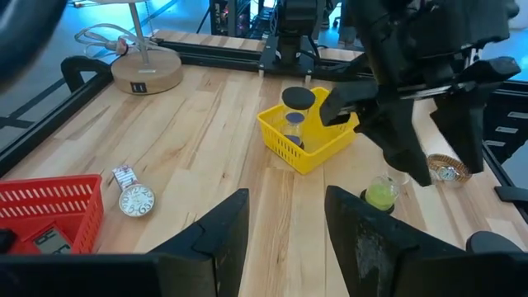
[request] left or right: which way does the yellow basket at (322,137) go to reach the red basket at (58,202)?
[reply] left
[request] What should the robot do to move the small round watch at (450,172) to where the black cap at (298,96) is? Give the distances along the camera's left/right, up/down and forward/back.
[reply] left by 23 cm, up by 11 cm and back by 3 cm
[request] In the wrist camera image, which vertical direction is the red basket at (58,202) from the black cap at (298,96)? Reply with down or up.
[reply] down
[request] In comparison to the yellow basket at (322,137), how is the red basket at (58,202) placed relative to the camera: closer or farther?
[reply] closer
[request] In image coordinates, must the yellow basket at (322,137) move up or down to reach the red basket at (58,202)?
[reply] down
